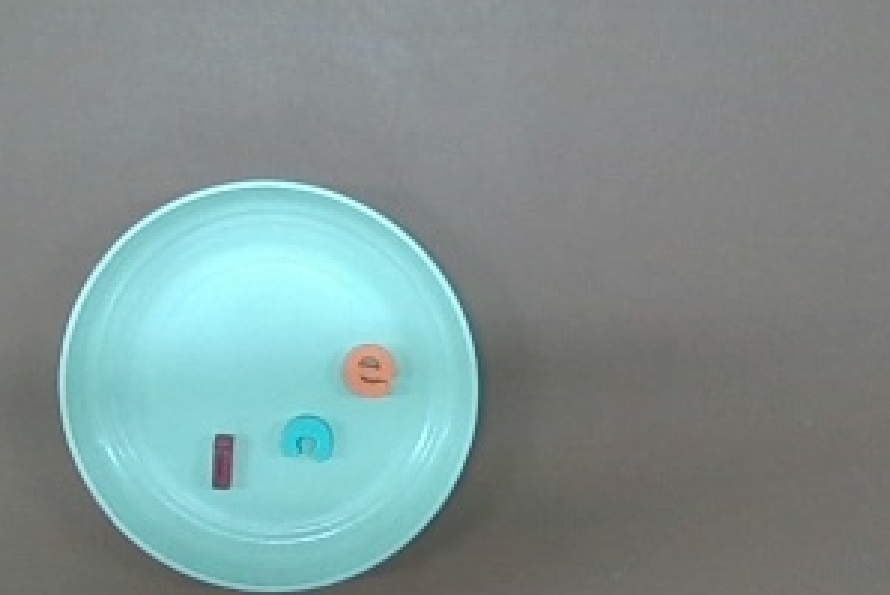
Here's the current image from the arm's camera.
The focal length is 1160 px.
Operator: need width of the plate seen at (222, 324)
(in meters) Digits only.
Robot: 0.197
